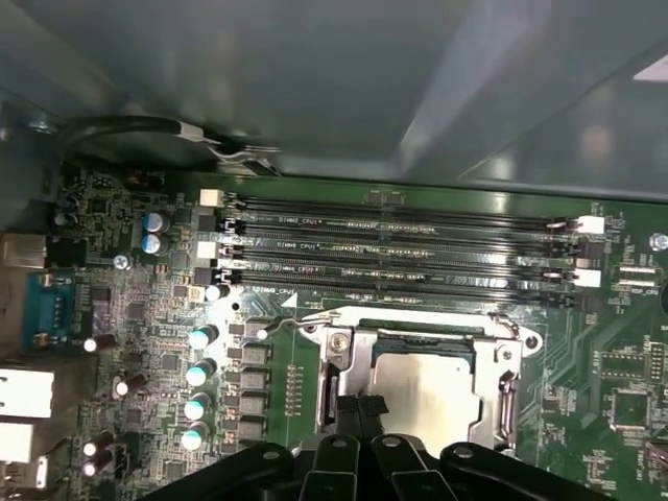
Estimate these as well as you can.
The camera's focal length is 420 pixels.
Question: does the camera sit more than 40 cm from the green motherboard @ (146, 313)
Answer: no

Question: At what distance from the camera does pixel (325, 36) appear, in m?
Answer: 0.076 m.

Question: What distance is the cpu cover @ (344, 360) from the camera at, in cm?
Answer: The depth is 17.1 cm.

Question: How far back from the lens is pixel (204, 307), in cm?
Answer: Its depth is about 17.6 cm.

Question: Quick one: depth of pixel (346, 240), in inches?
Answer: Estimated at 6.9 in.

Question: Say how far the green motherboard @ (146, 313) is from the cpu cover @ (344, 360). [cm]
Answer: I'd say 8.7 cm.

